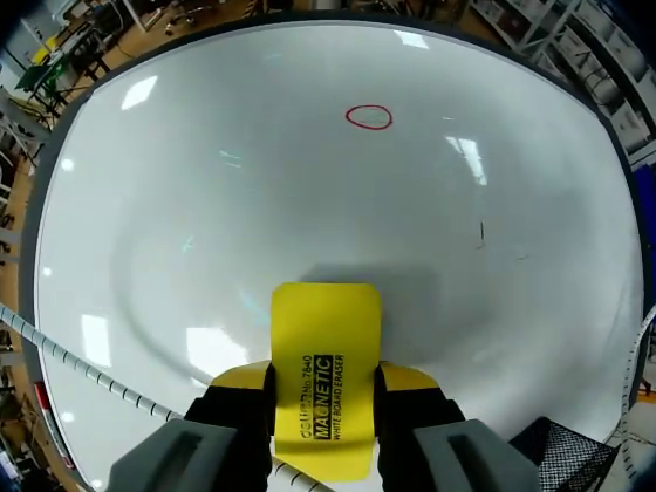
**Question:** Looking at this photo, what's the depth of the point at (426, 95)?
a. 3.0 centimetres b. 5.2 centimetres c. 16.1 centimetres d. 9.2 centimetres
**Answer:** c

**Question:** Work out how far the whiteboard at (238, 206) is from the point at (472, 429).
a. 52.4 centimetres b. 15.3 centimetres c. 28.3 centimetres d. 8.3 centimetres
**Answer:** b

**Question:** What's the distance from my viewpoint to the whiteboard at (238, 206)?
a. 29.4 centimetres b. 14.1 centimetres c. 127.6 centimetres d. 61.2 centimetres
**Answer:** b

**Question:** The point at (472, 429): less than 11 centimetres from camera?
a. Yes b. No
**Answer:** a

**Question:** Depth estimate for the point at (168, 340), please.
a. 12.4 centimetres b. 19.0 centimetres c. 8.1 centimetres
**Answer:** a

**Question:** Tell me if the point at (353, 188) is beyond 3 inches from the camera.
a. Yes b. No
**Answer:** a

